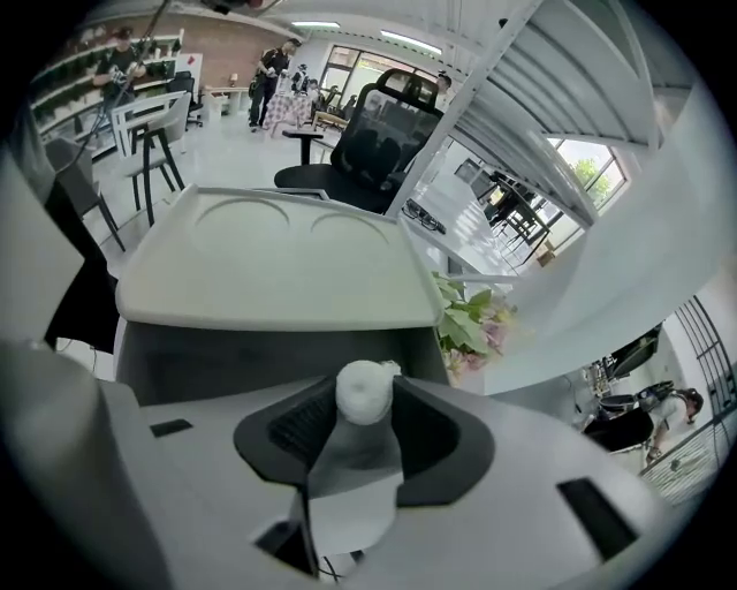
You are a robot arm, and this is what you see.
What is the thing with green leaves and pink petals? a bunch of flowers
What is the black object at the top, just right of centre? It is an office chair with a mesh back and a headrest.
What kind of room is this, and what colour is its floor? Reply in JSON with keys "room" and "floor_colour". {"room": "office or workshop", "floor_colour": "white"}
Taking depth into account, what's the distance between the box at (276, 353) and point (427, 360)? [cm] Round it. Approx. 15 centimetres
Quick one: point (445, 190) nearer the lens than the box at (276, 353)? No
